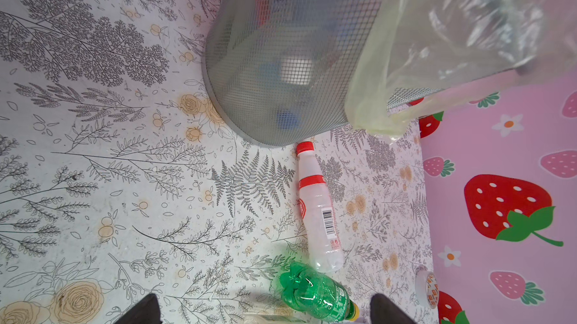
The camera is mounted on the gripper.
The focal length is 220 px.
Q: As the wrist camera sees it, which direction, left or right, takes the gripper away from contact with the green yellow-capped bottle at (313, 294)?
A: Left.
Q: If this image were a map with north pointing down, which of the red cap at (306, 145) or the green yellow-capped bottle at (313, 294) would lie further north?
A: The green yellow-capped bottle.
